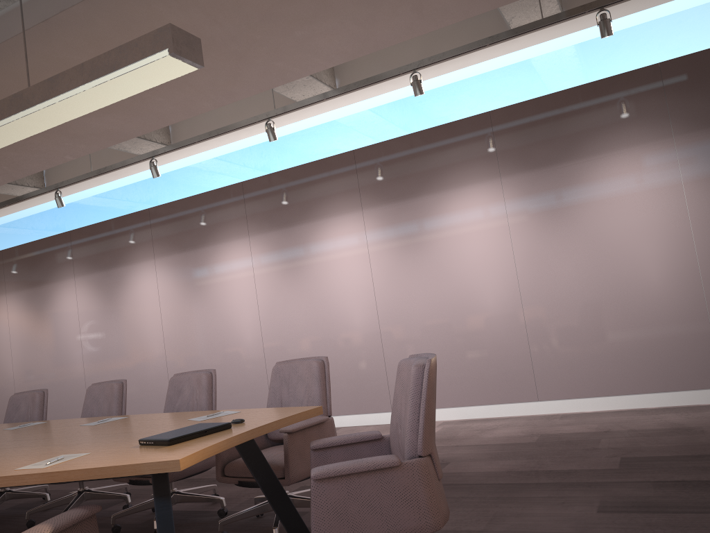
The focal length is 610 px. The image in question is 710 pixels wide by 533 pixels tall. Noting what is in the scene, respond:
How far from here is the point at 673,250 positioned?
17.9ft

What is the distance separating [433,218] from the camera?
21.2ft

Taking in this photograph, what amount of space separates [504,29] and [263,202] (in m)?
3.30

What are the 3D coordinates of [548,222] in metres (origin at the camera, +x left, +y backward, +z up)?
(-1.87, -5.93, 0.42)

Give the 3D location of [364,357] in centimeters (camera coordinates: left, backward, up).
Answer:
(-10, -678, -101)

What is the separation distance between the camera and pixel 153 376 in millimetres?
8154

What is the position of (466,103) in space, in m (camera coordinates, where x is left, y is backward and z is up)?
(-1.21, -6.65, 1.76)

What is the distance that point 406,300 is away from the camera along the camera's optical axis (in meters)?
6.57

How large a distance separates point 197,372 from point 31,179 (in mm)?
6199

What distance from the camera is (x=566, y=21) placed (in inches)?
232

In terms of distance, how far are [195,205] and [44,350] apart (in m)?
3.50

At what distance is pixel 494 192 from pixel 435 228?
71cm

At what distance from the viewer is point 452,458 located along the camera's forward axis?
15.4 ft

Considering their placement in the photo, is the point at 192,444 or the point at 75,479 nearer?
the point at 75,479

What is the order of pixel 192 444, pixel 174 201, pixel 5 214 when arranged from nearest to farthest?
pixel 192 444 < pixel 174 201 < pixel 5 214

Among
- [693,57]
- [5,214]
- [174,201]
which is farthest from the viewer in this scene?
[5,214]

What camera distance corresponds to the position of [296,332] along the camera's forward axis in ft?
23.6

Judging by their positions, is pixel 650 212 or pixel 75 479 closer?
pixel 75 479

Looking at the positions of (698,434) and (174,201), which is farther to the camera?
(174,201)

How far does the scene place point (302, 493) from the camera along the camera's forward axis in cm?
373

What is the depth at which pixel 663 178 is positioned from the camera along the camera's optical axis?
549 centimetres

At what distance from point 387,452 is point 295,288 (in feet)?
14.8

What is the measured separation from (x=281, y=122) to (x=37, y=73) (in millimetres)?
3648
